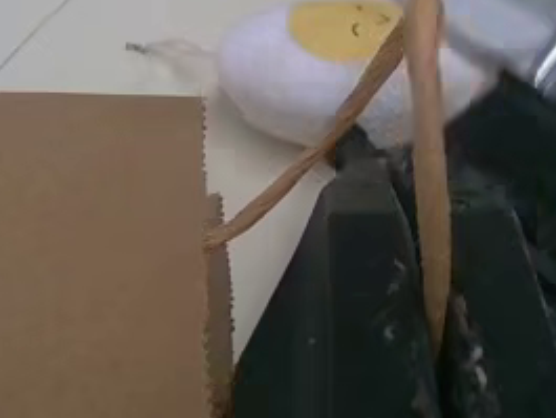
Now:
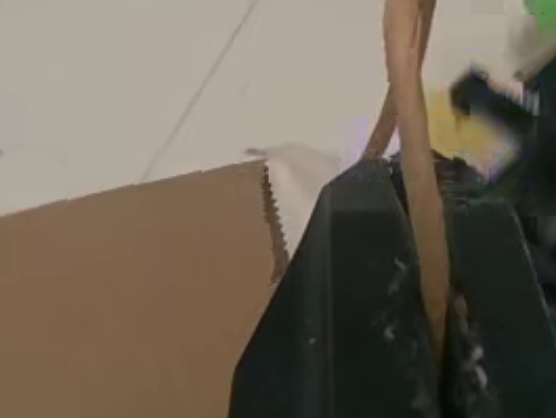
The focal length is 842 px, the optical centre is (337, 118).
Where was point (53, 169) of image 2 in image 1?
out of view
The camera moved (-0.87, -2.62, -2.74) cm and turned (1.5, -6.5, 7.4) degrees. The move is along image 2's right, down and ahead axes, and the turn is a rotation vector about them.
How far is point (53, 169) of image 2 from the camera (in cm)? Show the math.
Same point in image 1: out of view, so can't triangulate
Depth ≈ 41.2 cm
